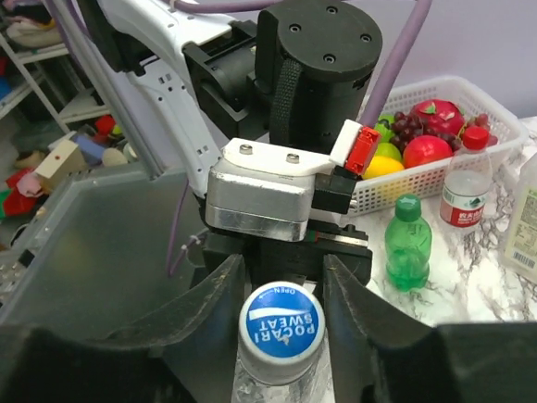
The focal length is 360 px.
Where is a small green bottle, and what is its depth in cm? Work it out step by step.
Location: (408, 234)
Edge pixels: (385, 243), (430, 243)
Size in the image = 430 - 385 = 45 px
Actual size: about 5.8 cm
Depth = focal length * actual size / size in the image = 360 * 5.8 / 45 = 46.4 cm
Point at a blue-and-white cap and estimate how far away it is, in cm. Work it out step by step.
Location: (282, 319)
Edge pixels: (281, 281), (281, 384)
Size in the image = 384 - 281 = 103 px
Actual size: about 3.4 cm
Depth = focal length * actual size / size in the image = 360 * 3.4 / 103 = 11.9 cm
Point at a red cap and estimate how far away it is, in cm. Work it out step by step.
Location: (476, 137)
Edge pixels: (475, 126), (475, 149)
Size in the image = 149 - 126 = 23 px
Actual size: about 3.1 cm
Depth = focal length * actual size / size in the image = 360 * 3.1 / 23 = 48.5 cm
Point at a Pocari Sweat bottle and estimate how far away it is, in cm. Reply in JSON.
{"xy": [282, 373], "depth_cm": 11.8}
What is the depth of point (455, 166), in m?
0.52
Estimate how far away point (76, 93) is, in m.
2.46
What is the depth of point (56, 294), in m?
0.67
